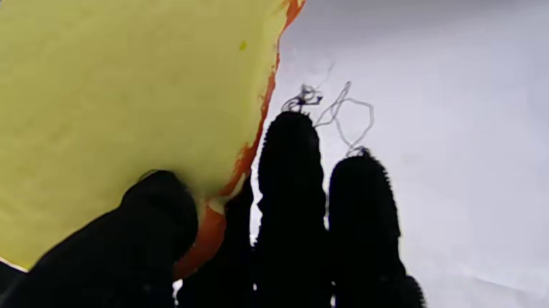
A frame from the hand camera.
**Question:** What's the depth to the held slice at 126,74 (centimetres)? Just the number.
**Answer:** 10.7

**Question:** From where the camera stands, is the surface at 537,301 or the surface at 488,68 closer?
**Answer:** surface at 537,301

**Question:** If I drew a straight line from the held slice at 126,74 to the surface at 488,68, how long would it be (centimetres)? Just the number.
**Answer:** 54.7

